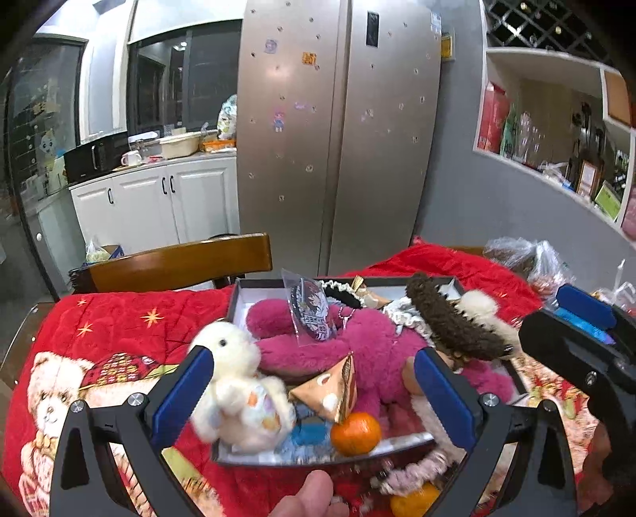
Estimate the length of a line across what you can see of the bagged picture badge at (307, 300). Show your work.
Physical size ≈ 5.8 cm
Edges: (300, 276), (319, 341)
Size in pixels = √((319 - 300)² + (341 - 276)²) = 68 px
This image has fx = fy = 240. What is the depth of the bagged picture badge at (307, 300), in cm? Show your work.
Distance from the camera = focal length × physical size / size in pixels = 240 × 5.8 / 68 = 20.5 cm
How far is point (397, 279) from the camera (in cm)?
32.1
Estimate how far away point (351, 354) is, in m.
0.186
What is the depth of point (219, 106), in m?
1.364
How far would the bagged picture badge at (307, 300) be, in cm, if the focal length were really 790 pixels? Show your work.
Distance from the camera = focal length × physical size / size in pixels = 790 × 5.8 / 68 = 67.4 cm
